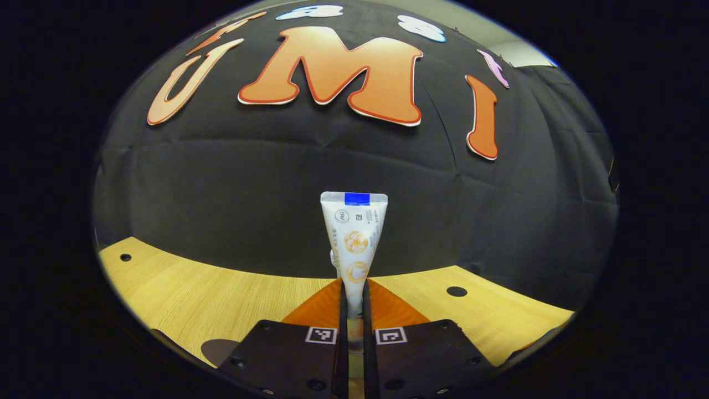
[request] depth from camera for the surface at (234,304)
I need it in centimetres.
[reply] 21.5 cm
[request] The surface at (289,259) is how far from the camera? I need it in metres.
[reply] 0.328 m
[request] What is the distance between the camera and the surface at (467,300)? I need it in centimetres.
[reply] 29.9 cm
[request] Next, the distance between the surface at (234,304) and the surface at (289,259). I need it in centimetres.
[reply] 17.0 cm
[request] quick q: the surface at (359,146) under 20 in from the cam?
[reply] Yes
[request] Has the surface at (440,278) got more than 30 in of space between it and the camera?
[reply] No
